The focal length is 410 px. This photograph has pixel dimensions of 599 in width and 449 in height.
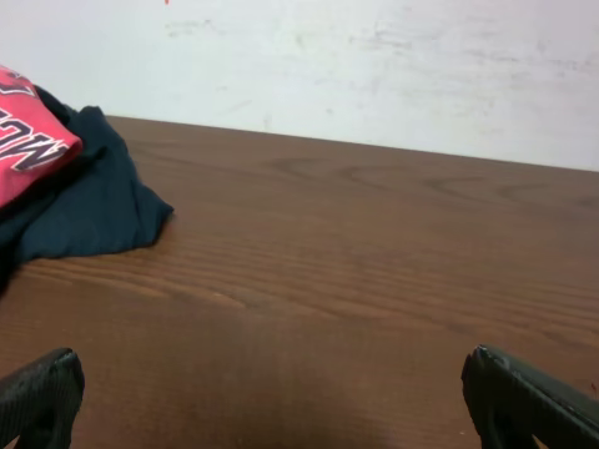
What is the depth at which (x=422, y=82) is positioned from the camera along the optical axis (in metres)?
0.561

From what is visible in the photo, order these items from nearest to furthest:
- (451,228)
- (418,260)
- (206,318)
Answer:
(206,318) < (418,260) < (451,228)

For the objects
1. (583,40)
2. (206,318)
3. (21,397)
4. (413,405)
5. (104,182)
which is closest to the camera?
(21,397)

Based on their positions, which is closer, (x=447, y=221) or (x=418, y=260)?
(x=418, y=260)

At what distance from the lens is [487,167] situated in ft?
1.941

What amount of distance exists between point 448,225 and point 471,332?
6.08 inches

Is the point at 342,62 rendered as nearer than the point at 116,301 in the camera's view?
No

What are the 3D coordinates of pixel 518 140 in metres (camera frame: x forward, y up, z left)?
(0.600, 0.121, -0.314)

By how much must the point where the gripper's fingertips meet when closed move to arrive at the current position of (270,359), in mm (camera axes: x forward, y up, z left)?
(188, -61, 14)

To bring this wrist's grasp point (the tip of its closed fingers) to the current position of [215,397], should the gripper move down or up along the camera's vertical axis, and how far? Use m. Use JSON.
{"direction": "down", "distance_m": 0.076}

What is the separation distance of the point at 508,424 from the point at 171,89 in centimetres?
59.3

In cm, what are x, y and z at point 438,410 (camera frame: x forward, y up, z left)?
(26.8, -12.1, -9.0)

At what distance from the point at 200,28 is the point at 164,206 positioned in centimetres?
28.7

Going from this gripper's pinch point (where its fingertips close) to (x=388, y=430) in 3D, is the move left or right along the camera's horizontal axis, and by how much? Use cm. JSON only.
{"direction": "right", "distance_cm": 6.1}

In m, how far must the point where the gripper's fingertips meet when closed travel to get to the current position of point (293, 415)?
0.178

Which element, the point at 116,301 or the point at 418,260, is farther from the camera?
the point at 418,260

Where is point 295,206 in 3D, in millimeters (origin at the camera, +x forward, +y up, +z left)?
(449, 20, 6)

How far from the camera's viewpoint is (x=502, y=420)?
0.280ft

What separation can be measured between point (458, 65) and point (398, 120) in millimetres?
102

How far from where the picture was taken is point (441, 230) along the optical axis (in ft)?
1.461

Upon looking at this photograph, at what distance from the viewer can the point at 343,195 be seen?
483 millimetres

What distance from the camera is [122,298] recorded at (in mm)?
309

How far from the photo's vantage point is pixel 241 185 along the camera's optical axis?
1.556 feet

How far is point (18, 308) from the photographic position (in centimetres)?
28.8

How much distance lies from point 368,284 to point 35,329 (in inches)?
10.32

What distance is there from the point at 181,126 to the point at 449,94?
38.5cm

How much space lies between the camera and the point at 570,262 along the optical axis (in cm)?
42.3
